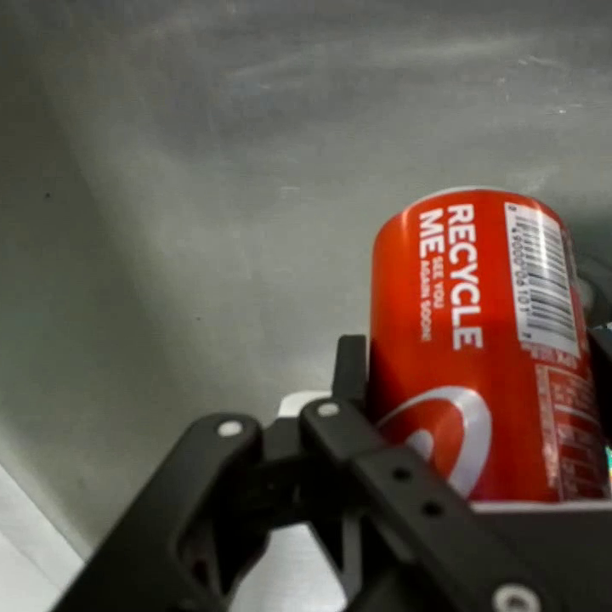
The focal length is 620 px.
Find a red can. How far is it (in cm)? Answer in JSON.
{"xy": [481, 379], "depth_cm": 13.2}
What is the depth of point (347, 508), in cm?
10.4
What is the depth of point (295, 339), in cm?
31.8
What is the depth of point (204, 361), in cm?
31.6
